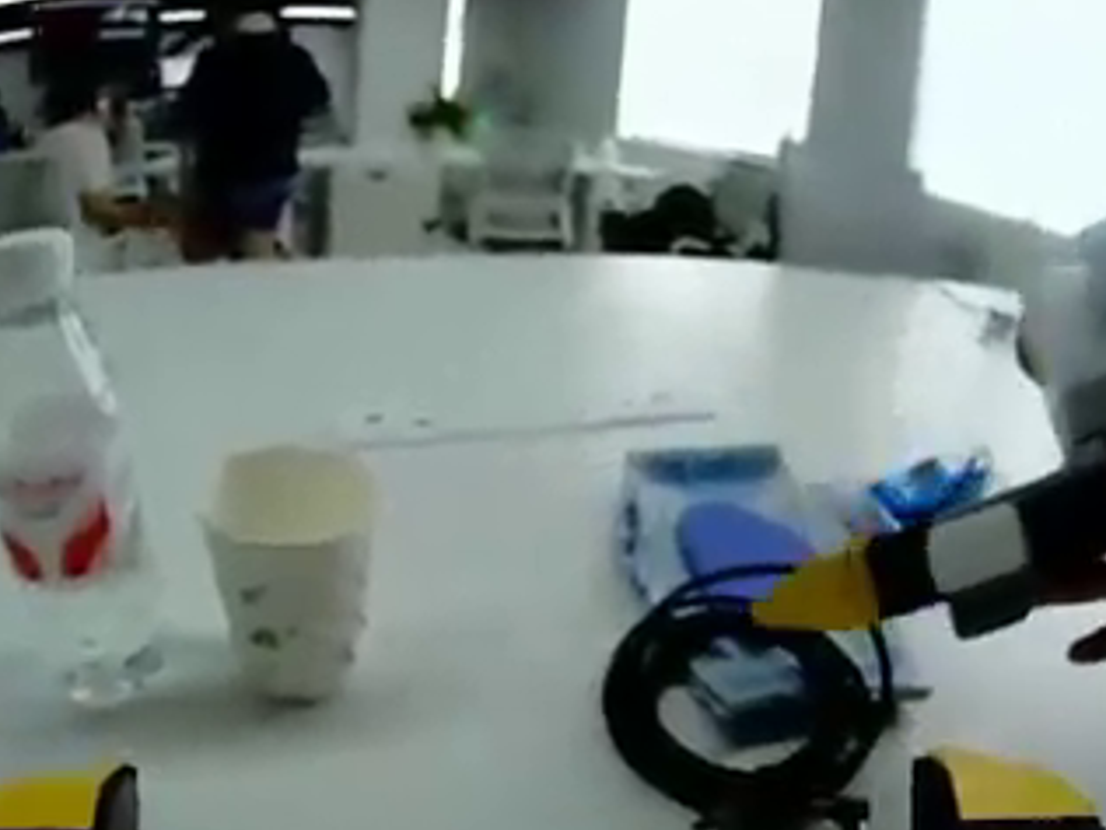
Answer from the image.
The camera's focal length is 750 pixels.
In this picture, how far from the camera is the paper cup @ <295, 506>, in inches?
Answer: Around 11.1 inches.
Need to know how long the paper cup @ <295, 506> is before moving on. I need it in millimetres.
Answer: Around 96 millimetres.
